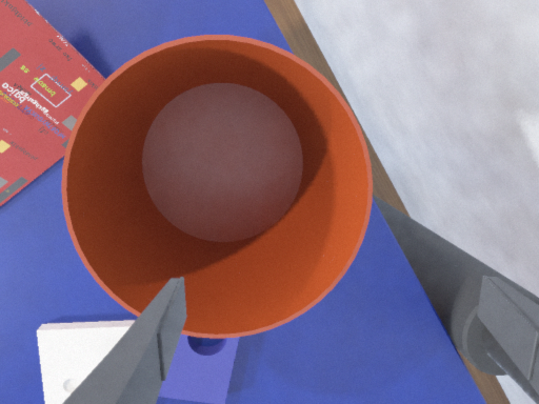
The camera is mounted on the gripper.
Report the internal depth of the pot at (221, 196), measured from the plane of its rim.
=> 13.9 cm.
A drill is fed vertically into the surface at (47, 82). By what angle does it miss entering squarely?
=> 37°.
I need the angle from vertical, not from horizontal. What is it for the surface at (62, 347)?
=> 90°.
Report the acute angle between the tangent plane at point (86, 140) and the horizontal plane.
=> 88°.
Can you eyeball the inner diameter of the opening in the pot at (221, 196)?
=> 17.0 cm.
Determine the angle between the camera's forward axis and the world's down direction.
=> 13°.
